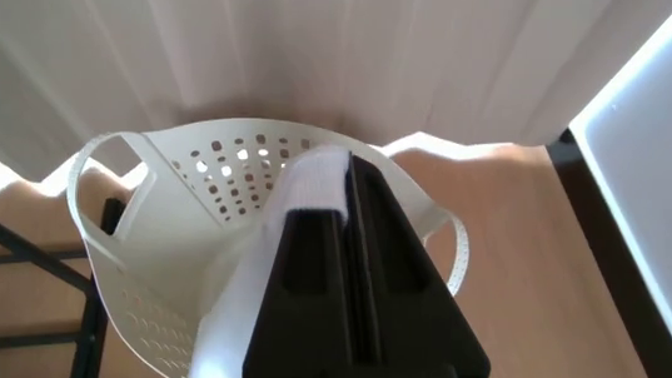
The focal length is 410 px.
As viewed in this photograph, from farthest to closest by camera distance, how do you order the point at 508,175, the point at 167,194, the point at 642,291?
the point at 508,175, the point at 642,291, the point at 167,194

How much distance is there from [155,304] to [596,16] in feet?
2.580

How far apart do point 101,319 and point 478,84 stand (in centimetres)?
82.7

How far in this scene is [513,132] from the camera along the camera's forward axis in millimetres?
908

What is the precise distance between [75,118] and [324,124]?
0.469 meters

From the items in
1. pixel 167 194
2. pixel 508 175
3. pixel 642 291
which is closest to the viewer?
pixel 167 194

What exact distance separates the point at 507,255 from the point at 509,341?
0.169m

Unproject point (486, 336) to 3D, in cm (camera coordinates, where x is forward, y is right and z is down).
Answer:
(77.3, 27.5, 27.3)

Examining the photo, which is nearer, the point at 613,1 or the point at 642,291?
the point at 613,1

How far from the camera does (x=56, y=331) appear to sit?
733 millimetres

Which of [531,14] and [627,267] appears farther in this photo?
[627,267]

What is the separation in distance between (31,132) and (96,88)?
212mm

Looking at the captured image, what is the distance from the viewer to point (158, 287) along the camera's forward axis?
0.601 meters

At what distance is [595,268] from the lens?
2.747 ft

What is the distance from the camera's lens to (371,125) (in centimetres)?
86.7

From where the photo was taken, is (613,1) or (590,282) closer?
(613,1)

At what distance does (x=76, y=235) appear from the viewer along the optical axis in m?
0.835

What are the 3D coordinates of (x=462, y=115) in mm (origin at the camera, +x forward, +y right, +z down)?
(851, 255, -149)

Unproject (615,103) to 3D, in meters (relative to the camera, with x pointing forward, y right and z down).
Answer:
(0.798, 0.523, -0.161)

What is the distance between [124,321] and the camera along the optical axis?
17.95 inches

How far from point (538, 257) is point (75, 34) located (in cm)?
93.3

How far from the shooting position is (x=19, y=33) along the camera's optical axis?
0.543 meters

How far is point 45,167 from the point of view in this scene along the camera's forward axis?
845 mm
